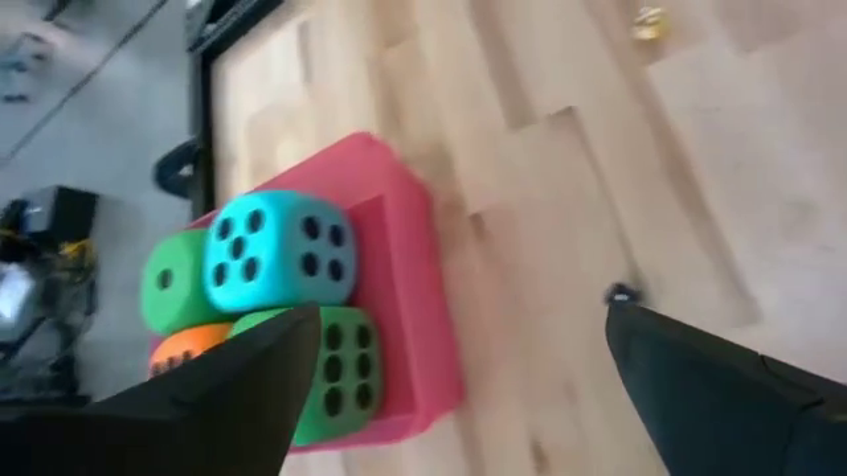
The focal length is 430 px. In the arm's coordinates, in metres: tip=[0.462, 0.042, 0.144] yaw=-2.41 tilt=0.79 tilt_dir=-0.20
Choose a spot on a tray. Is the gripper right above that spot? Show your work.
Tray: at (412, 304)
Where the gripper would land: (593, 337)
Gap right in the picture ≈ -0.084 m
Gap up in the picture ≈ 0.019 m
Picture right, in the arm's axes = (cos(yaw), sin(yaw)) = (cos(-2.41), sin(-2.41)) = (-0.744, -0.668)
Picture up, in the arm's axes = (-sin(yaw), cos(yaw)) = (0.668, -0.744)
Move = gap right * picture right + gap up * picture up = -0.084 * (-0.744, -0.668) + 0.019 * (0.668, -0.744) = (0.075, 0.042) m
New position = tip + move = (0.462, 0.042) + (0.075, 0.042) = (0.537, 0.084) m
Length of the move = sqrt(0.075^2 + 0.042^2) = 0.086 m
Lined up (within 0.02 m)? 0.086 >= 0.02, so no
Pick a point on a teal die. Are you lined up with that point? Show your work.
Teal die: at (270, 251)
Where the gripper would land: (593, 337)
Gap right in the picture ≈ -0.175 m
Gap up in the picture ≈ 0.055 m
Picture right, in the arm's axes = (cos(yaw), sin(yaw)) = (cos(-2.41), sin(-2.41)) = (-0.744, -0.668)
Picture up, in the arm's axes = (-sin(yaw), cos(yaw)) = (0.668, -0.744)
Move = gap right * picture right + gap up * picture up = -0.175 * (-0.744, -0.668) + 0.055 * (0.668, -0.744) = (0.167, 0.076) m
New position = tip + move = (0.462, 0.042) + (0.167, 0.076) = (0.629, 0.118) m
Length of the move = sqrt(0.167^2 + 0.076^2) = 0.183 m
Lined up (within 0.02 m)? 0.183 >= 0.02, so no
